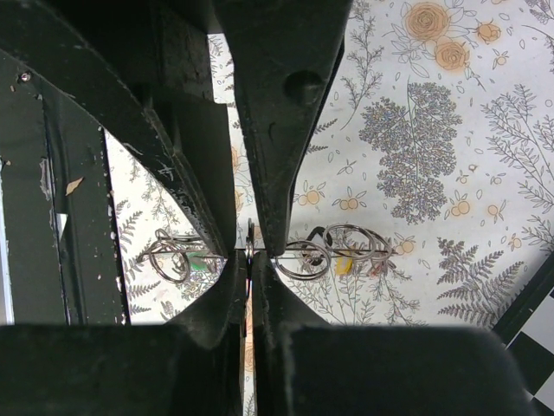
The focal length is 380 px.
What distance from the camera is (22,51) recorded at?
0.065 metres

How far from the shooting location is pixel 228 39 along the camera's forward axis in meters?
0.062

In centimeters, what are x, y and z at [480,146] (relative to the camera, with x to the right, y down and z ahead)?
(18.2, -5.5, 34.7)

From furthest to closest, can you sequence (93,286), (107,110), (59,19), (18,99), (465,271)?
(18,99) > (93,286) > (465,271) > (107,110) > (59,19)

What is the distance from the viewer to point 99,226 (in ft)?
1.203

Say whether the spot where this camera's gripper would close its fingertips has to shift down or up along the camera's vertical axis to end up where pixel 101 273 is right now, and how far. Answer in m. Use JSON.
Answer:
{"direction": "down", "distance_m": 0.045}

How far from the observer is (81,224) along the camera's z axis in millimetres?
368

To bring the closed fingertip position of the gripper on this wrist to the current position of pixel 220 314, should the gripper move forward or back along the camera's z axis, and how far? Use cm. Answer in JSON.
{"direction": "back", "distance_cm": 6.6}

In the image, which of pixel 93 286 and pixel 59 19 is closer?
pixel 59 19

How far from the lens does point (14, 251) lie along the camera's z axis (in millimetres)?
369

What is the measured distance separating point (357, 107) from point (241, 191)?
5.31 inches

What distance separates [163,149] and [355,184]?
0.907 ft

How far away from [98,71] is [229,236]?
0.274 feet

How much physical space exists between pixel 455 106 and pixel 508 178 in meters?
0.079

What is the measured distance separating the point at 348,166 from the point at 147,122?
0.939 ft

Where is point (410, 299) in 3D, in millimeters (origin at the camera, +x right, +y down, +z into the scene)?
(117, 81, 336)

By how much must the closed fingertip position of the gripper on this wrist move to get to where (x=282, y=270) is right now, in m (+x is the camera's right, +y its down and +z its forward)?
(0.016, 0.038, 0.197)

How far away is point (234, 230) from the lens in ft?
0.487

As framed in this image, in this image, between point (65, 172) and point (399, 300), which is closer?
point (399, 300)

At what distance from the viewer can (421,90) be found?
357 mm

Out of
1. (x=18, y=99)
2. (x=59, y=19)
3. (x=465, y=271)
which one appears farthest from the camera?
(x=18, y=99)

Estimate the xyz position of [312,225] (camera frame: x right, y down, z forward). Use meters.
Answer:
(0.032, 0.017, 0.351)

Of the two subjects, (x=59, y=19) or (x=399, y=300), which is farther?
(x=399, y=300)

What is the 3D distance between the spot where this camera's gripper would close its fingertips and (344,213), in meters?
0.214

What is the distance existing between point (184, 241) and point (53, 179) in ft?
0.518

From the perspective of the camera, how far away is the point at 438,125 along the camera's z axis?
35.2cm

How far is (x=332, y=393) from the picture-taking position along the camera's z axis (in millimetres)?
30
